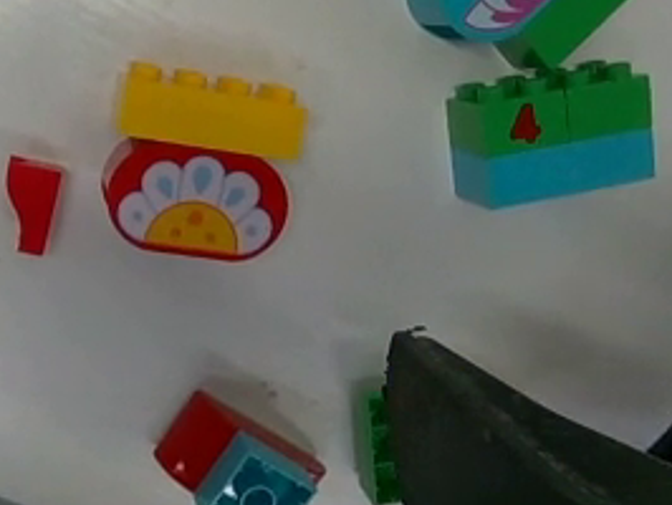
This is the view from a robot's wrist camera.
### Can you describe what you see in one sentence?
I see colourful toy building bricks in red, yellow, green and blue scattered on a pale surface, with a dark gripper part at the lower right.

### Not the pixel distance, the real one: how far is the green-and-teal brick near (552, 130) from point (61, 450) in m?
0.219 m

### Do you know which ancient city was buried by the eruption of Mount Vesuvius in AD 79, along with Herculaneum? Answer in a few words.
The Roman city of Pompeii

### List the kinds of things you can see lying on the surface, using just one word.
Bricks

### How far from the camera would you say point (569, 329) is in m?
0.428 m

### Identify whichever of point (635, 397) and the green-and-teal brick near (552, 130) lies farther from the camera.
Point (635, 397)

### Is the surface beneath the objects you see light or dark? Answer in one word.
Light

